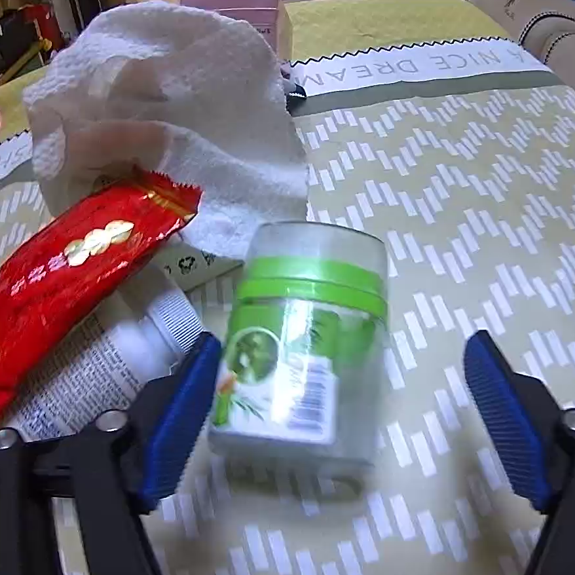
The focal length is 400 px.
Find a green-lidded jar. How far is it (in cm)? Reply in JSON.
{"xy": [306, 338], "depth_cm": 10.1}
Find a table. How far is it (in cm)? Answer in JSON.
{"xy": [539, 214], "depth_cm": 19.0}
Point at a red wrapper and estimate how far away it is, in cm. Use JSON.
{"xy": [74, 279], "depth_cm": 9.0}
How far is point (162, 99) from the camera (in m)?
0.131
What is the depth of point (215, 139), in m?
0.139
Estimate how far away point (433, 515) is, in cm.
10.6
